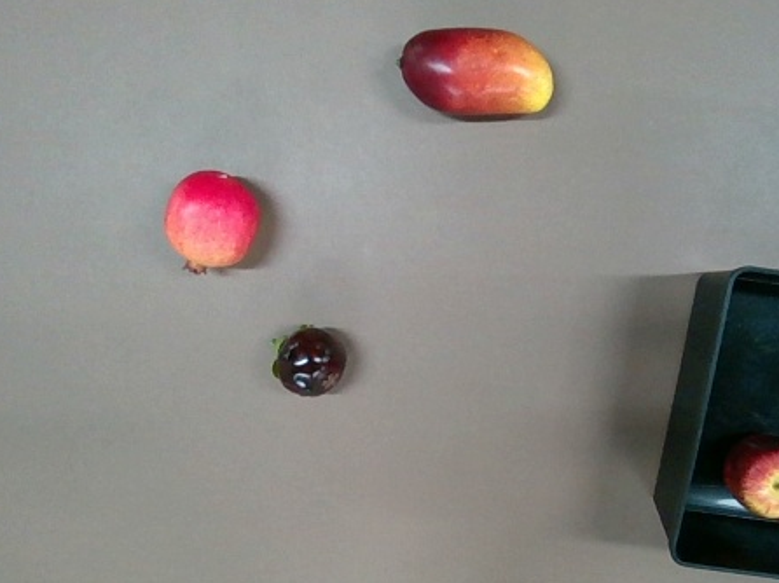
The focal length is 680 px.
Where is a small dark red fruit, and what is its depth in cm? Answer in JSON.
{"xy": [308, 365], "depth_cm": 57.5}
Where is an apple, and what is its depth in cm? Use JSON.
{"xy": [771, 472], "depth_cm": 56.3}
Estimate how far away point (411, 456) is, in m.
0.643
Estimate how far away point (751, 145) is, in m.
0.570
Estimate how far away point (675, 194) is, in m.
0.582
